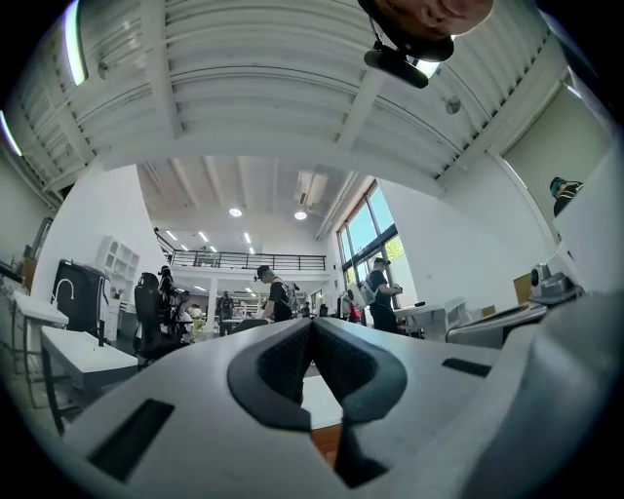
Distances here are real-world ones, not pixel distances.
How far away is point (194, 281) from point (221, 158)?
17.366 feet

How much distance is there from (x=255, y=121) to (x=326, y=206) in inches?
222.04

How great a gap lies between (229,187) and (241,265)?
3571 mm

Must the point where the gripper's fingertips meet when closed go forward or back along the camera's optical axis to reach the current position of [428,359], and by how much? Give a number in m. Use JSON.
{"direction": "back", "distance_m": 0.057}

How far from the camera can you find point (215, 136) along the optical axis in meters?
1.13

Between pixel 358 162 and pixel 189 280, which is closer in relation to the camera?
pixel 358 162

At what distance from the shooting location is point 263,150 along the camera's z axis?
130.6 centimetres

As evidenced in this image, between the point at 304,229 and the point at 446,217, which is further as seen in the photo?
the point at 304,229

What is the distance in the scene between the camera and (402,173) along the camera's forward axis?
1702mm

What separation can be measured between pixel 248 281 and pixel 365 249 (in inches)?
195.89

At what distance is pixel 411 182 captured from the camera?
1.79 metres

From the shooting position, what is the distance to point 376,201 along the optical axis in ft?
13.79

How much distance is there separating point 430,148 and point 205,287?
8478 mm

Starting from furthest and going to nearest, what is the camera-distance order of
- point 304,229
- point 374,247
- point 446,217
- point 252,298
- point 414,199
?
1. point 304,229
2. point 252,298
3. point 374,247
4. point 414,199
5. point 446,217

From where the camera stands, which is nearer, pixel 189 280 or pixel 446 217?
pixel 446 217

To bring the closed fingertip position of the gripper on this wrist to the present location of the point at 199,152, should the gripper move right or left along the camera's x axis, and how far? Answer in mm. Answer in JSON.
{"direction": "left", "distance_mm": 1177}

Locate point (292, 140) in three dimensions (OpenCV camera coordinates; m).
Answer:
(-0.187, -1.099, 1.320)

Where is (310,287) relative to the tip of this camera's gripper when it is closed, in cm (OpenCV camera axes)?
(1.2, 202.8, 710.5)

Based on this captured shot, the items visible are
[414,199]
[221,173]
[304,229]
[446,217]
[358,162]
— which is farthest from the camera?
[304,229]

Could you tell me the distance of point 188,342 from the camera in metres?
2.87

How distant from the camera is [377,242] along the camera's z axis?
403.7 cm

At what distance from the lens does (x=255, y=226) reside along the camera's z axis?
22.309 feet

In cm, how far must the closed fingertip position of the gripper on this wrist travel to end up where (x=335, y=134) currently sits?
186.6

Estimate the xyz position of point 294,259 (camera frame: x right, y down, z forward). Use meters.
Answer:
(-0.717, 0.612, 6.853)

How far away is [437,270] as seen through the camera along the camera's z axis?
2068 millimetres

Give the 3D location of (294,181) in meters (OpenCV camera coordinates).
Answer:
(-0.619, -2.659, 5.673)

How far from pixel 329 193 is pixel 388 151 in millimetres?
4540
